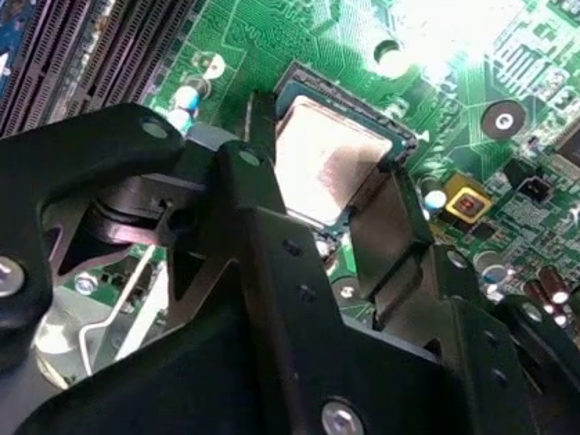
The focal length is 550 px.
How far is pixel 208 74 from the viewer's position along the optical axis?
144 millimetres

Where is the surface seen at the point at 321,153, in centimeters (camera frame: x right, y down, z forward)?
(0.9, -1.8, 15.1)

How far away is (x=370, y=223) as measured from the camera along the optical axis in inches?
6.12

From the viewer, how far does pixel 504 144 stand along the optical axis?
0.516ft

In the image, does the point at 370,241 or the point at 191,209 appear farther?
the point at 370,241

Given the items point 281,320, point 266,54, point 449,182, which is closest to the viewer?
point 281,320

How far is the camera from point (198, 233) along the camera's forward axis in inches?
4.23

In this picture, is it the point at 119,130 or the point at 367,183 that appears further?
the point at 367,183

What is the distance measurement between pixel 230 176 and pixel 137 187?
0.058 ft

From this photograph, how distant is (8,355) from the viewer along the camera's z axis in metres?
0.062

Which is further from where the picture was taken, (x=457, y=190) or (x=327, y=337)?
(x=457, y=190)

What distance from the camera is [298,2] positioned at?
134mm

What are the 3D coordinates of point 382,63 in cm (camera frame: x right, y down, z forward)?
(2.4, -4.0, 14.0)

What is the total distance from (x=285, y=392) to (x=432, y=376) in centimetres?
3.3

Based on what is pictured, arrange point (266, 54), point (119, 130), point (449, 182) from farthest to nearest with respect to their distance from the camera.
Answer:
1. point (449, 182)
2. point (266, 54)
3. point (119, 130)

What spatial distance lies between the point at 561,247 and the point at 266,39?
0.117m

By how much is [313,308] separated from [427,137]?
3.66 inches

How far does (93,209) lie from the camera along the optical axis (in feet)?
0.338

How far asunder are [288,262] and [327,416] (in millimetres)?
27

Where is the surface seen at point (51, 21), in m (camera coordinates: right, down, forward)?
(-0.058, -0.048, 0.130)

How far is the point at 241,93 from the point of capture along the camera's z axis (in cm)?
14.8

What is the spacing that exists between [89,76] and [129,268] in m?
0.064

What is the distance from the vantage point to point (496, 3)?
13.4 centimetres
